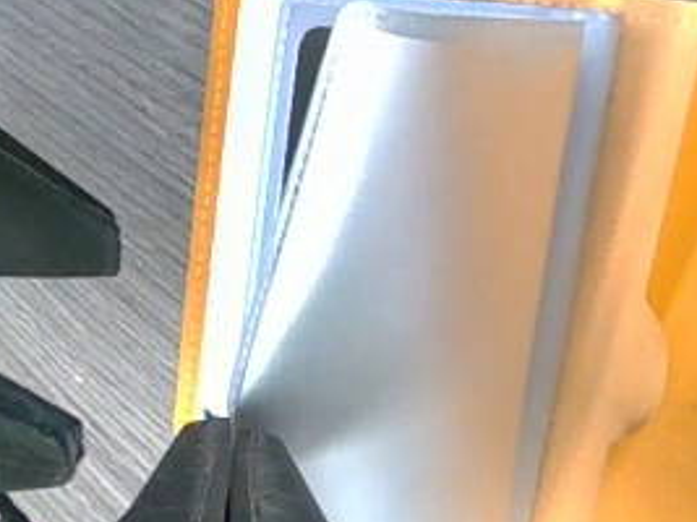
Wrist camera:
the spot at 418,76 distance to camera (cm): 12.8
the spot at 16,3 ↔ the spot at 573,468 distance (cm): 17.6
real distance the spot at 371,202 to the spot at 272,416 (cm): 3.2
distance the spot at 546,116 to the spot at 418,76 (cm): 1.9
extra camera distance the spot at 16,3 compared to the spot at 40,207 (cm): 6.4
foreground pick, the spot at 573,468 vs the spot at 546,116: spot at 546,116
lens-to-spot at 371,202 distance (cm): 13.3
